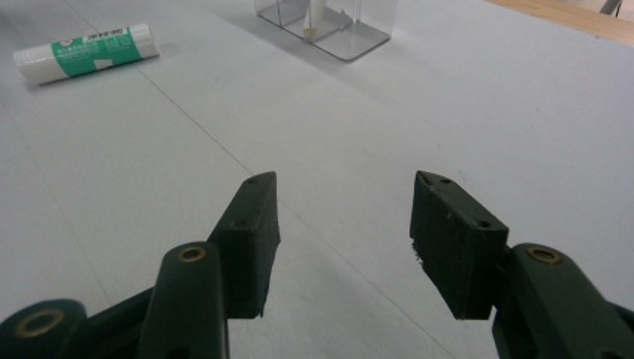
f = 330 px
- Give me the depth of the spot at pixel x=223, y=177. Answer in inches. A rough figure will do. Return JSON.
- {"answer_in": 8}
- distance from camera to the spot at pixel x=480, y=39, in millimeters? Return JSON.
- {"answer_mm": 278}
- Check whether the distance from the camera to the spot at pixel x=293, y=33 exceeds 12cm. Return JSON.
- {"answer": true}
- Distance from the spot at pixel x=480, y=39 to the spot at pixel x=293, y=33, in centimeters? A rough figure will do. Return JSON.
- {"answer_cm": 16}
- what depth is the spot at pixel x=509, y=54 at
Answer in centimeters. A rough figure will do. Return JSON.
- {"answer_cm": 26}
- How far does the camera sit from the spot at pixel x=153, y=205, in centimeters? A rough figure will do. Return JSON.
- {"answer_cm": 18}
